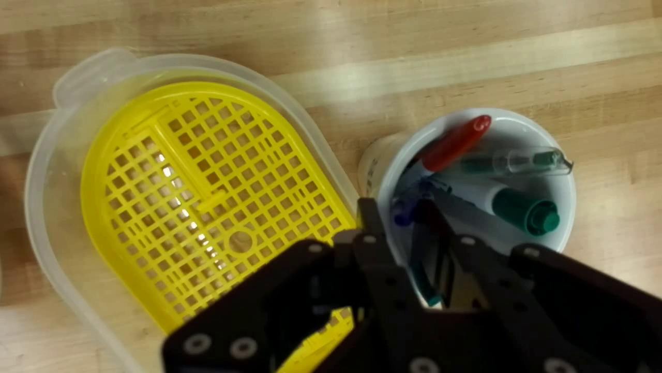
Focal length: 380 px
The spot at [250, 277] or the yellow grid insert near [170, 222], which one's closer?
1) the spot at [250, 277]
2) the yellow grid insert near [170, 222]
1
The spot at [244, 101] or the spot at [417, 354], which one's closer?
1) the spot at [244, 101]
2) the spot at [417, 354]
2
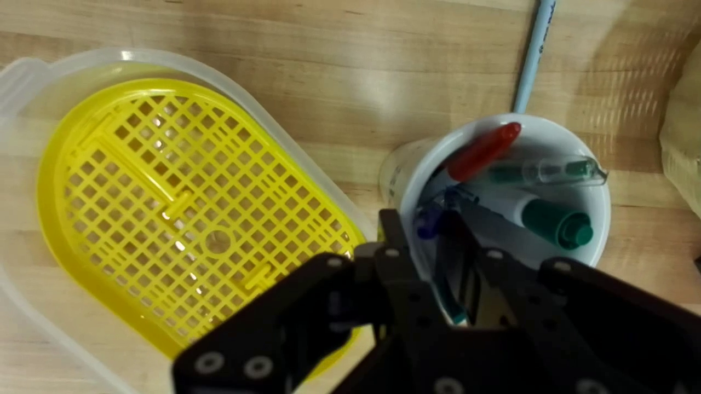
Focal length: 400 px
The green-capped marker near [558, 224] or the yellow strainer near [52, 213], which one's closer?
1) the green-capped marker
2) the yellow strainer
1
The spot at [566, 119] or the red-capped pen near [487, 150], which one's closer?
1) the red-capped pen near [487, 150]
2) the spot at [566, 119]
1
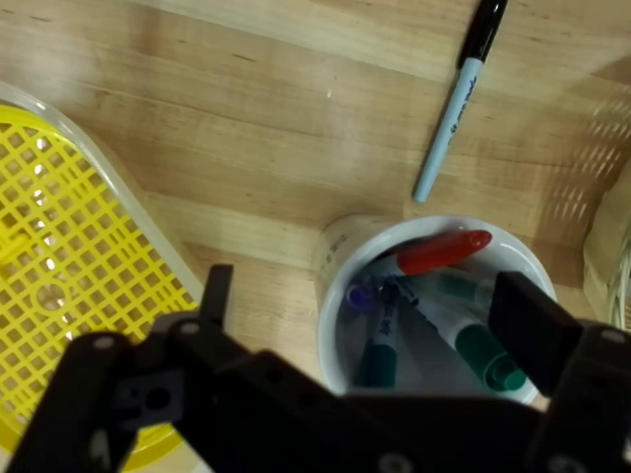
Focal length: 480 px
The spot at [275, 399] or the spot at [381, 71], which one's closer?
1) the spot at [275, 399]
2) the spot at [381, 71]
1
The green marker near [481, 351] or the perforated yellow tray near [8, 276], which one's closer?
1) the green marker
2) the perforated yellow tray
1
